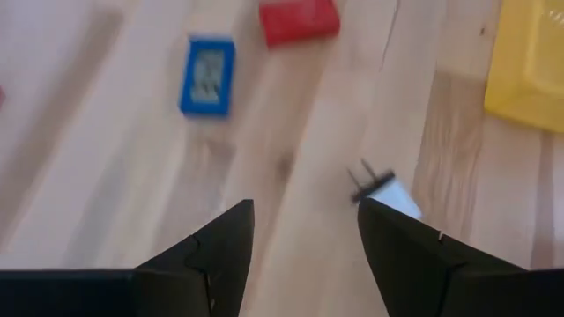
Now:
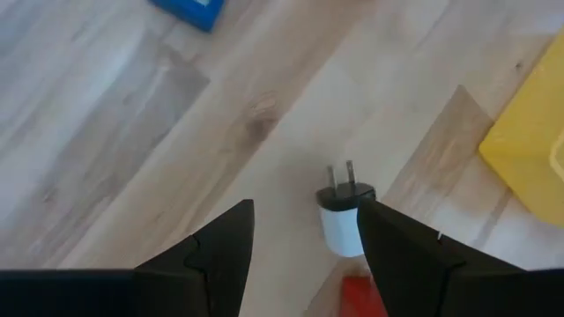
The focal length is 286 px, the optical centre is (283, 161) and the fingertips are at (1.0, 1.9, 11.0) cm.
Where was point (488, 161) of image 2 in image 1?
[500, 112]
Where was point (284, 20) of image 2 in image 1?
[273, 87]
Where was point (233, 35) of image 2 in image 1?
[243, 112]
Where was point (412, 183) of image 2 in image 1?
[436, 161]
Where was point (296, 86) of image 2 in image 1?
[300, 126]
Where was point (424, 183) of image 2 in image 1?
[447, 156]
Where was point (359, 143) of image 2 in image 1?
[368, 144]
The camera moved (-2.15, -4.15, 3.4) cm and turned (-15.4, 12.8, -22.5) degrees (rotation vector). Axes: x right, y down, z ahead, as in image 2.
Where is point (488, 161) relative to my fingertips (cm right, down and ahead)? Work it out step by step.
Same point in image 1: (500, 112)
Lens distortion: small
With the camera's turn undone = (500, 112) rotated by (15.4, -12.8, 22.5) degrees = (436, 112)
Shift in x = 436 - 488 = -52 px
Pixels from centre = 436 - 283 = 153 px
Depth = (focal length × move right - pixels from centre × move ahead) / shift = (286 × (-2.15) - 153 × 3.4) / (-52) = (-614.9 - 520.2) / (-52) = -1135.1 / (-52) = 21.8 cm
Right of the camera ≈ 15.8 cm
Down from the camera ≈ 0.0 cm
Offset = (right, down, depth) - fingertips = (15.8, 0.0, 21.8) - (1.0, 1.9, 11.0) = (14.8, -1.9, 10.8) cm
Between the fingers? no
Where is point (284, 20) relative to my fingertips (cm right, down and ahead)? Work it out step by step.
Same point in image 1: (273, 87)
Lens distortion: small
With the camera's turn undone = (273, 87) rotated by (15.4, -12.8, 22.5) degrees = (254, -16)
Shift in y = -16 - 20 = -36 px
Pixels from centre = -16 - 161 = -177 px
Depth = (focal length × move down - pixels from centre × move ahead) / shift = (286 × (-4.15) - (-177) × 3.4) / (-36) = (-1186.9 - (-601.8)) / (-36) = -585.1 / (-36) = 16.3 cm
Right of the camera = (x - centre x) × depth / focal length = (284 - 283) × 16.3 / 286 = 0.1 cm
Down from the camera = (y - centre y) × depth / focal length = (20 - 161) × 16.3 / 286 = -8.0 cm
Offset = (right, down, depth) - fingertips = (0.1, -8.0, 16.3) - (1.0, 1.9, 11.0) = (-0.9, -9.9, 5.3) cm
Between the fingers? no
